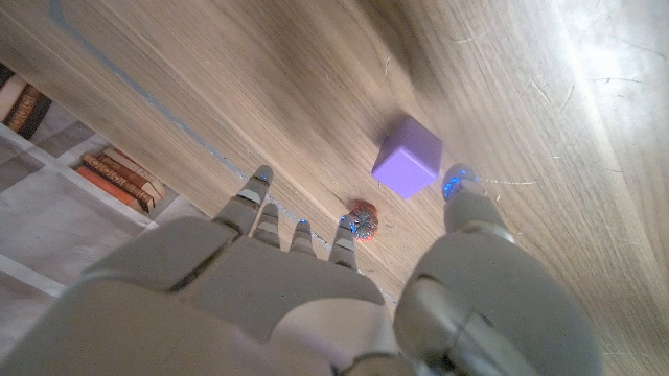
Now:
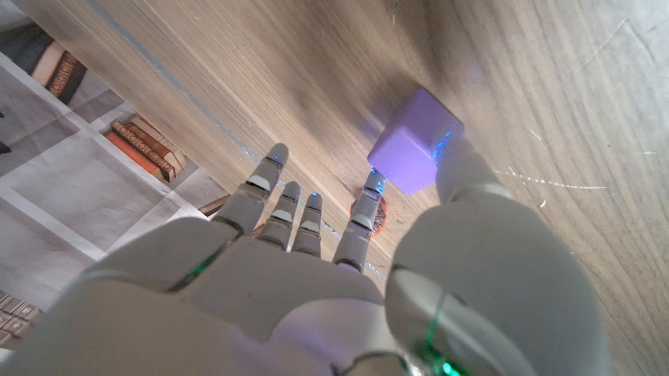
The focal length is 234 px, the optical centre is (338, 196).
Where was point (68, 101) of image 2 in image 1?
[30, 136]
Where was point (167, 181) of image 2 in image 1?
[146, 211]
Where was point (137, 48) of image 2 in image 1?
[129, 84]
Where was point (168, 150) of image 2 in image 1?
[146, 180]
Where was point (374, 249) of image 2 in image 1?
[365, 254]
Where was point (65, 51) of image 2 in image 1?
[27, 84]
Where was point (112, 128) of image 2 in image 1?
[83, 162]
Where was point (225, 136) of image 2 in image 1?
[218, 162]
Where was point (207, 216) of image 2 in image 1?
hidden
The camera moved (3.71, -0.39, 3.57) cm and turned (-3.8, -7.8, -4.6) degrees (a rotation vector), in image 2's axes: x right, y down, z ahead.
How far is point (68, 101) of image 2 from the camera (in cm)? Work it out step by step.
Same point in image 1: (30, 136)
Lens distortion: small, but non-square pixels can throw off triangulation
Depth by eye ≈ 45.4 cm
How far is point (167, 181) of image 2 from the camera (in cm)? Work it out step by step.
Same point in image 1: (146, 211)
Lens distortion: small
Without the rotation = (146, 211) rotated by (3.8, 7.8, 4.6) degrees = (194, 182)
Parallax in x = 194 - 167 = 27 px
Pixels from centre = 194 - 338 = -144 px
Depth = (focal length × move right - pixels from centre × move ahead) / parallax = (234 × 3.71 - (-144) × 3.57) / 27 = (868.14 - (-514.08)) / 27 = 1382.22 / 27 = 51.2 cm
